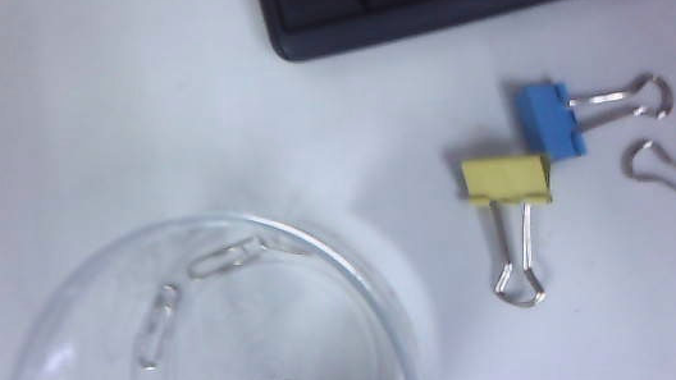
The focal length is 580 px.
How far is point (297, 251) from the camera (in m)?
0.202
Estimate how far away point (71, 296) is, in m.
0.210
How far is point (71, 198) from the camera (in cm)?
21.5
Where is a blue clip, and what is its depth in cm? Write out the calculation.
Pixel: (546, 105)
Edge pixels: (523, 124), (671, 111)
Size in the image = sqrt((671 - 523)^2 + (124 - 111)^2) = 149 px
Physical size ≈ 4.9 cm
Distance from the camera = focal length * physical size / size in the image = 580 * 4.9 / 149 = 19.1 cm
